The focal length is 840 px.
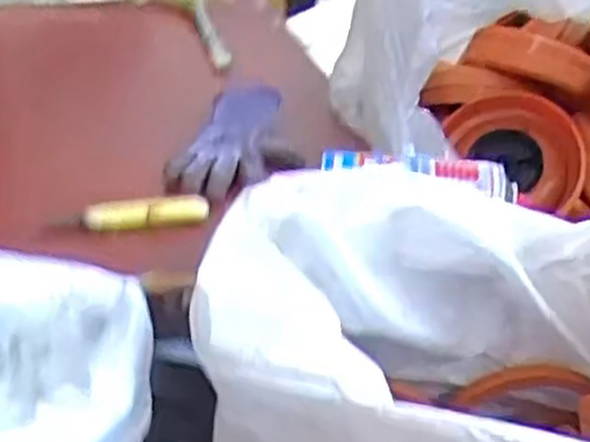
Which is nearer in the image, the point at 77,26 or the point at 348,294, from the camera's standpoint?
the point at 348,294

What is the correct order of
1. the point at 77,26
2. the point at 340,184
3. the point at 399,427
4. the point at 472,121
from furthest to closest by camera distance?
the point at 77,26
the point at 472,121
the point at 340,184
the point at 399,427

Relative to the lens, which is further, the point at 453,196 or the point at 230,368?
the point at 453,196

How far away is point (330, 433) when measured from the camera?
475 mm

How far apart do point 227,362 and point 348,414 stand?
3.18 inches

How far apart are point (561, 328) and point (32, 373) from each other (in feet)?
1.287

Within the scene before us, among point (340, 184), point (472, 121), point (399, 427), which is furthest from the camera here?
point (472, 121)

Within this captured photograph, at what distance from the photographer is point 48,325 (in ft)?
1.895

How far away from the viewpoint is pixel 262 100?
0.806 m

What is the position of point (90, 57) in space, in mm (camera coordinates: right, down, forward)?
(-335, -268, 1365)

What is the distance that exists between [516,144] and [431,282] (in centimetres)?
22.7

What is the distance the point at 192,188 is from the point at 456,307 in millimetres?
235

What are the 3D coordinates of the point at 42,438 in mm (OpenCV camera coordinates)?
(-149, 128, 492)

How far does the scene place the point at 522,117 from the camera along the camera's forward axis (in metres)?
0.806

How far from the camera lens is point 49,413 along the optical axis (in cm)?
50.4

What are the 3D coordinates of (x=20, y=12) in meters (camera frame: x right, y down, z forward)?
(-0.439, -0.333, 1.331)

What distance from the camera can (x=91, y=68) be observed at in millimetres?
1398

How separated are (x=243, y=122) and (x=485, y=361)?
322 mm

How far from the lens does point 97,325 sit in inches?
22.55

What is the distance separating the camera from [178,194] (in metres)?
0.700

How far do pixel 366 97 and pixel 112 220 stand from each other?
317 mm

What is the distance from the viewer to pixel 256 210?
0.528m

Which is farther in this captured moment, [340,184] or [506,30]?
[506,30]
